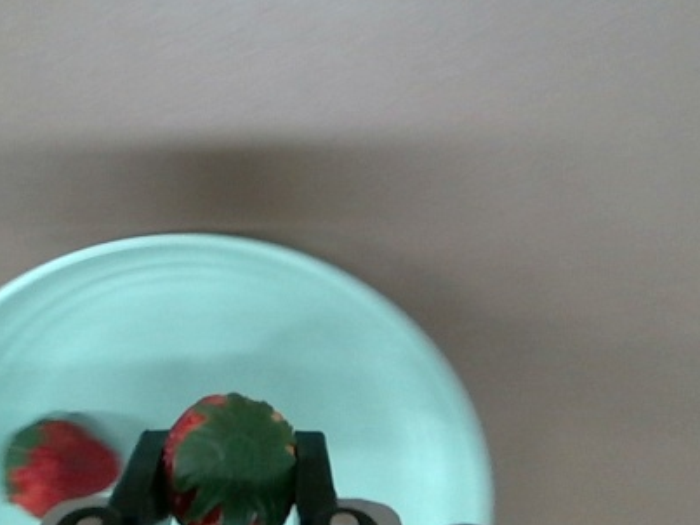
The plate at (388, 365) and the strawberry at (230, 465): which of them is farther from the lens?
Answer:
the plate
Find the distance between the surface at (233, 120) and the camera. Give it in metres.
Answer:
0.214 m
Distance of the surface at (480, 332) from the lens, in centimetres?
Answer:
24.4 cm
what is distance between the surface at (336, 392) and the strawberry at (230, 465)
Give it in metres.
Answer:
0.103 m
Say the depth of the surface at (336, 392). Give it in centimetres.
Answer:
23.9 cm
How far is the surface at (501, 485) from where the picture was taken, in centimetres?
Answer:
26.3 cm
